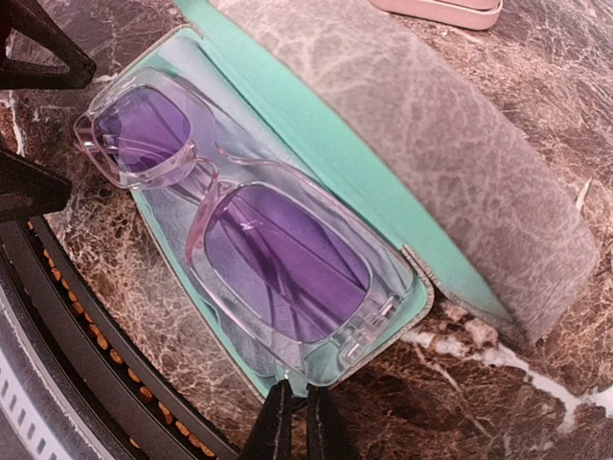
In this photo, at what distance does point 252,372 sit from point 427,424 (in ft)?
0.225

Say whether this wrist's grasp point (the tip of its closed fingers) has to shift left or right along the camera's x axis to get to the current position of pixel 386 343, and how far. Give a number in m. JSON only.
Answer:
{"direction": "right", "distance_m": 0.029}

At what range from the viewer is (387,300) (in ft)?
0.316

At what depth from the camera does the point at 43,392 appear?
0.413 ft

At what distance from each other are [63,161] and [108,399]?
0.418 feet

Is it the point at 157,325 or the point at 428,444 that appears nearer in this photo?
the point at 428,444

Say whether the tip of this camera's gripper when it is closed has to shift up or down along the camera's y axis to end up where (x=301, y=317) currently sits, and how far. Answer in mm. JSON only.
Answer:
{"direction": "up", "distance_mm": 26}

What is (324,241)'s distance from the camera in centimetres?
9.9

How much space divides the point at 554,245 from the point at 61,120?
0.843ft

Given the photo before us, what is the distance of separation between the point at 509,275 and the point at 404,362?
4.9 cm

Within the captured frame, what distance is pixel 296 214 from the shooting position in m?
0.101

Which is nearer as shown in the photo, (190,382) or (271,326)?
(271,326)

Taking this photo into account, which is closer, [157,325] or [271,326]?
[271,326]

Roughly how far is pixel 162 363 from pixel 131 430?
0.042 m

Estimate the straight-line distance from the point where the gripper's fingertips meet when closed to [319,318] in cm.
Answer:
2.7

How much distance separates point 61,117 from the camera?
156 millimetres

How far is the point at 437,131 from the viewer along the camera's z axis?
0.106m

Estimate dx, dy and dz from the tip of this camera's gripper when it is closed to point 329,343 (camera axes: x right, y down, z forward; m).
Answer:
(0.009, -0.018, 0.001)

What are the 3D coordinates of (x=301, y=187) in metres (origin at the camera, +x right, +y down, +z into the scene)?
(0.001, -0.014, 0.102)

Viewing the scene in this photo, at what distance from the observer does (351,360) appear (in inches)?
3.67

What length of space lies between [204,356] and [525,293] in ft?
0.407

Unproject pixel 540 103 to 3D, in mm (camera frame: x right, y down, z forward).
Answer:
(110, -58, 112)

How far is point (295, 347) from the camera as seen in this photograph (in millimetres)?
96

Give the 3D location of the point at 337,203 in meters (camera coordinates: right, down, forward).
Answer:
(0.012, -0.008, 0.101)

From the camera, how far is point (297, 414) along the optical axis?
109mm
